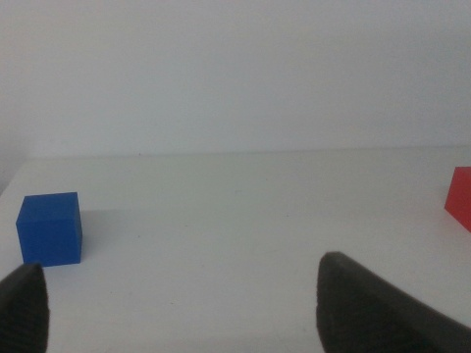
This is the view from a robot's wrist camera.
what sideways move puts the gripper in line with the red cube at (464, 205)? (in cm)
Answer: Right by 29.8 cm.
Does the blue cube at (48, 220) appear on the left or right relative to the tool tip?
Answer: Left.
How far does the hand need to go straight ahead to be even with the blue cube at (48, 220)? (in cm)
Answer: Approx. 25.5 cm.
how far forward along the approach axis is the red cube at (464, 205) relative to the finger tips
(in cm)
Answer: Approx. 31.1 cm.
